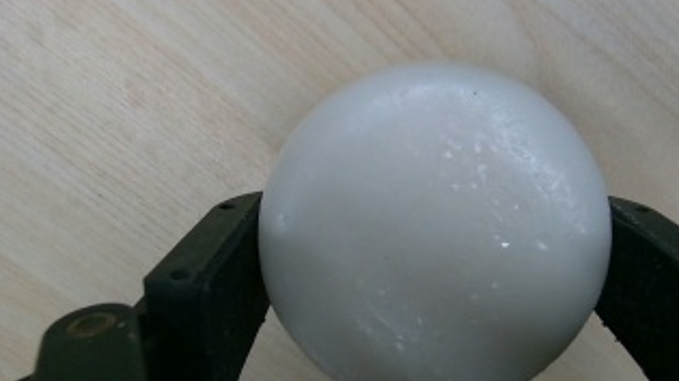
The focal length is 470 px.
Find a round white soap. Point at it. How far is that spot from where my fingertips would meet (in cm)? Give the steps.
Where the fingertips would meet: at (422, 220), depth ≈ 11.2 cm
Round white soap: at (434, 220), depth ≈ 7.2 cm
Forward = object depth - fingertip depth = 7.2 - 11.2 = -4.0 cm
Right of the fingertips ≈ -0.1 cm
Down from the fingertips ≈ -0.2 cm
Straight-line distance = √(forward² + right² + down²) = √((-4.0)² + (-0.1)² + (-0.2)²) = 4.0 cm
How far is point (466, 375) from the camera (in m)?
0.075
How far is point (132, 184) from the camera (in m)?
0.136
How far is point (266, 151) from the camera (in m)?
0.134
